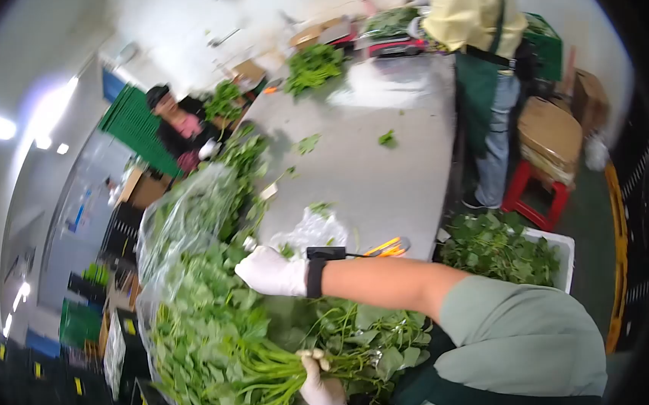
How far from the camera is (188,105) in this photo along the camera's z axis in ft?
4.34

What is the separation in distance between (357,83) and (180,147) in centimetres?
111.5

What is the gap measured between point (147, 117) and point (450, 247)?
2.75m

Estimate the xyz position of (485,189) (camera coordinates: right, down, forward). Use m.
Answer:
(0.905, -0.075, 1.083)

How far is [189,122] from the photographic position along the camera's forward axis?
128.5 centimetres

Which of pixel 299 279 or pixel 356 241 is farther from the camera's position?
pixel 356 241

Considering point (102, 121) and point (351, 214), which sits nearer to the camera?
point (351, 214)

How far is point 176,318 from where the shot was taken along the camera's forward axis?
1.660ft

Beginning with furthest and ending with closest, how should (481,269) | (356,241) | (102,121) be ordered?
(102,121), (481,269), (356,241)

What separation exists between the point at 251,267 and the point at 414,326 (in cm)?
35.8

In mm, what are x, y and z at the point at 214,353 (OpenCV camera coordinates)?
(-252, 360, 423)

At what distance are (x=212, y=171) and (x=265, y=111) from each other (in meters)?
0.59

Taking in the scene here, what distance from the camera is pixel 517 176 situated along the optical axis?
1.02 meters

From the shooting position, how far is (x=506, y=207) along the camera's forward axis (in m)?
1.11

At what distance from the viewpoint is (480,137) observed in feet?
2.59

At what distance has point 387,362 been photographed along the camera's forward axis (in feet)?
1.29

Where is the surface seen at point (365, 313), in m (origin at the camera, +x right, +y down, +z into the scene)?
(0.093, 0.239, 0.464)

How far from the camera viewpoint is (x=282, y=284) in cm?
34.7

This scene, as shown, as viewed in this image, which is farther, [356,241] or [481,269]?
[481,269]

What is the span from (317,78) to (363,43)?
309 mm

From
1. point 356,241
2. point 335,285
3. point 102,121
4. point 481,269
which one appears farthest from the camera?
point 102,121

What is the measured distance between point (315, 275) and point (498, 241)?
878mm

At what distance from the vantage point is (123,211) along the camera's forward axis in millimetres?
1676
